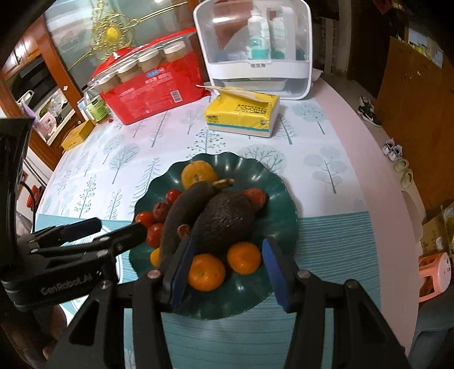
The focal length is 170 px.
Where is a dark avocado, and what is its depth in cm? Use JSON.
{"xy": [224, 221], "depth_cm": 18.0}
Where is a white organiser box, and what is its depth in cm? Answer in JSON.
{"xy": [255, 48], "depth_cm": 27.6}
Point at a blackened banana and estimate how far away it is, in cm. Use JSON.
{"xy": [184, 210], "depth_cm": 19.0}
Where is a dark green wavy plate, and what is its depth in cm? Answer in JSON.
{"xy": [286, 218], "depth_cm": 20.4}
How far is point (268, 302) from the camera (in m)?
0.177
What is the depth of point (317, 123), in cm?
31.3
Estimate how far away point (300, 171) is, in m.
0.261
